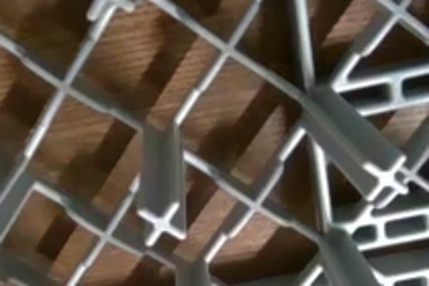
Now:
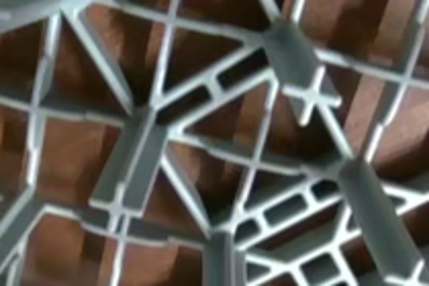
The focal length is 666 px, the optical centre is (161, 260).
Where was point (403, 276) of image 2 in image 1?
out of view
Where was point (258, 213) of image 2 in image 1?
[382, 221]
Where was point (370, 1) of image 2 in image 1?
out of view
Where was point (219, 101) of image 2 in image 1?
[397, 104]
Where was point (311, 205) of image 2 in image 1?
out of view
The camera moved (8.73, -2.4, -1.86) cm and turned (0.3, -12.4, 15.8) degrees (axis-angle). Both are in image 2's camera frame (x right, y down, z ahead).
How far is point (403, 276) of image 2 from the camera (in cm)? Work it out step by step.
Same point in image 1: out of view, so can't triangulate
Depth ≈ 16.0 cm
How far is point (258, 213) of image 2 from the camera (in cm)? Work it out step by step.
Same point in image 1: (382, 221)
Lens distortion: small
Corrected for the turn = (382, 221) rotated by (-0.3, 12.4, -15.8) degrees = (534, 135)
Parallax in x = 534 − 258 = 276 px
Pixels from centre = 534 − 161 = 373 px
Depth = (focal length × move right − pixels from centre × move ahead) / parallax = (666 × 8.73 − 373 × (-1.86)) / 276 = (5814.18 − (-693.78)) / 276 = 6507.96 / 276 = 23.6 cm
